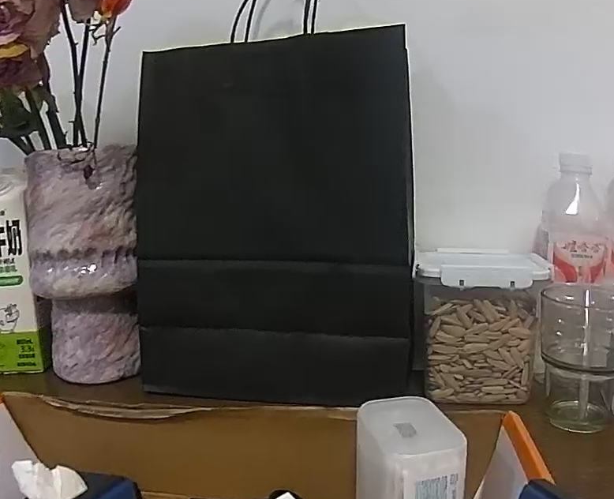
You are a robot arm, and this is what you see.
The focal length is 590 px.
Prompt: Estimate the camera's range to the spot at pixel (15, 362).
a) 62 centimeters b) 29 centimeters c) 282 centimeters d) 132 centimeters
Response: a

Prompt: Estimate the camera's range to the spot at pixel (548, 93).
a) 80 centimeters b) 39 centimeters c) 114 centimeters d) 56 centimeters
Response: d

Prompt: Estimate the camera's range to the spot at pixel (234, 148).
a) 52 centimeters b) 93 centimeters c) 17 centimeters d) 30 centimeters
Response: a

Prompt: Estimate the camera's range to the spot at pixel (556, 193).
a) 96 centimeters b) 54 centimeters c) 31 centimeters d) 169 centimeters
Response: b

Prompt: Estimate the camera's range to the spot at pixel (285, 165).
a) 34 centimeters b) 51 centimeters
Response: b

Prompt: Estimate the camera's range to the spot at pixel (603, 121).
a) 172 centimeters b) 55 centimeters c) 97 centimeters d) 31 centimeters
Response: b

